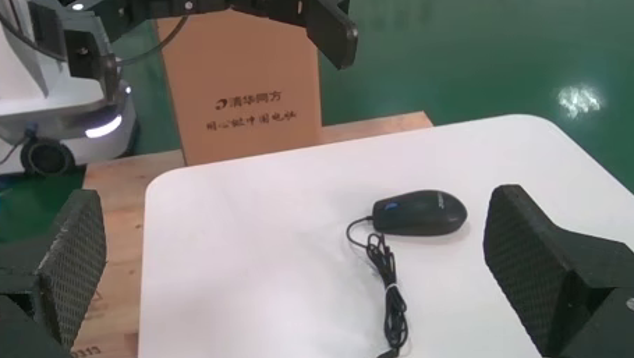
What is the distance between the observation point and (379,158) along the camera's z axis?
0.816m

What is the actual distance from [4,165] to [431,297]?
203.1 cm

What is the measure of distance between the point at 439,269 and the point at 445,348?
10.4 cm

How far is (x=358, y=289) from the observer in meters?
0.615

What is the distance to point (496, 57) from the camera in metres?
2.426

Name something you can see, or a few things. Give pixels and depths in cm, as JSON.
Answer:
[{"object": "black mouse", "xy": [420, 209], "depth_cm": 68.0}]

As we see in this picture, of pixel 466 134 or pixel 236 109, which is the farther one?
pixel 236 109

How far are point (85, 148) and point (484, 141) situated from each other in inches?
66.17

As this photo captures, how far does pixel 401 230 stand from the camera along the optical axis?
0.681 metres

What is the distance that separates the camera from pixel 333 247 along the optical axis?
26.29 inches

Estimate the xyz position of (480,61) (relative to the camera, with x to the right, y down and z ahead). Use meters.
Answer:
(0.621, -0.452, 2.402)

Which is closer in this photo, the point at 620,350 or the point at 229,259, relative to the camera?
the point at 620,350

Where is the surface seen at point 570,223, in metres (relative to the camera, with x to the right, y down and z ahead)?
(0.280, 0.050, 0.705)

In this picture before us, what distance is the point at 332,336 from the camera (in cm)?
56.4

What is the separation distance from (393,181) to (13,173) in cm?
193.4

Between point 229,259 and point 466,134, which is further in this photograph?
point 466,134

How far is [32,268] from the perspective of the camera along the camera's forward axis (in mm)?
108

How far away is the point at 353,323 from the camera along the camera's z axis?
1.895 feet
